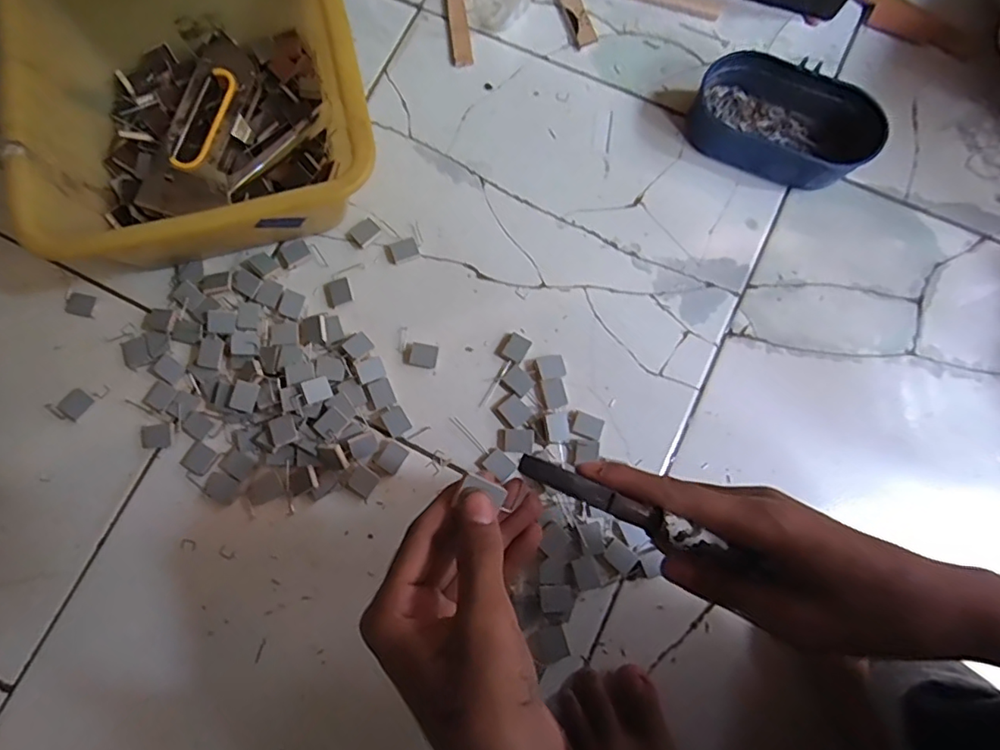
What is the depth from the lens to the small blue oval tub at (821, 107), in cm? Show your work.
Edge pixels: (698, 90), (877, 155)
Actual size across the view ~ 17.2 cm
Size in the image = sqrt((877 - 698)**2 + (155 - 90)**2) = 190 px
Focal length ~ 560 px
Distance from the camera = focal length * actual size / size in the image = 560 * 17.2 / 190 = 50.7 cm
